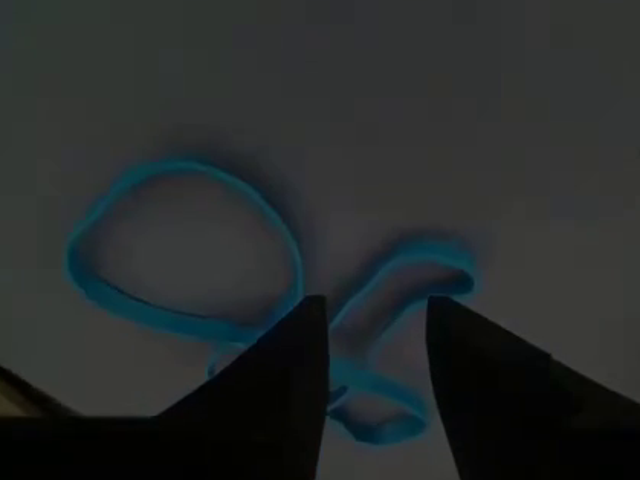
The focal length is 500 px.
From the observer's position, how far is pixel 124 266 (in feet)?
0.46

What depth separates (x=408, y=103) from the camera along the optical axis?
112mm

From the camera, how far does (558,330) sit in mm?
144

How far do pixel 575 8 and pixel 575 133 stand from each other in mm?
28

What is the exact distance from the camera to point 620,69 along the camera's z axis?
105 millimetres

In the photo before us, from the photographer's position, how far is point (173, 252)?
5.42 inches

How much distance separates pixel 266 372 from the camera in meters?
0.07

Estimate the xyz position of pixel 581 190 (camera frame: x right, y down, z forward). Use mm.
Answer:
(65, -12, 121)

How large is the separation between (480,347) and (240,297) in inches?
3.26

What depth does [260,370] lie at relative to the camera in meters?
0.07

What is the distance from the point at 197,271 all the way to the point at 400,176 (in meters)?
0.06

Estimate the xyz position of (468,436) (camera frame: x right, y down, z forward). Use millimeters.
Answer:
(24, 32, 81)

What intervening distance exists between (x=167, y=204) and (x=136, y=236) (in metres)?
0.01

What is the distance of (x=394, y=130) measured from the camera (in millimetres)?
116

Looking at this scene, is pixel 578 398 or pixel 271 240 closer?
pixel 578 398

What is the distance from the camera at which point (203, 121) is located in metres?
0.12

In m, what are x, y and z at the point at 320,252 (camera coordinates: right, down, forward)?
(0.000, 0.003, 0.135)

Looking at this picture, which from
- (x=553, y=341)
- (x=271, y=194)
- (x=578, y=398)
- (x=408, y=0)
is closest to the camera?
(x=578, y=398)

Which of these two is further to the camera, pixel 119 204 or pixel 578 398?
pixel 119 204

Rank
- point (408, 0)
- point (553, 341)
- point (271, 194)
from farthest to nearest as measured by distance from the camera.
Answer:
point (553, 341) > point (271, 194) > point (408, 0)

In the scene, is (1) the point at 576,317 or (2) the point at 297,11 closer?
(2) the point at 297,11

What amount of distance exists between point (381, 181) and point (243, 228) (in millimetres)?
38
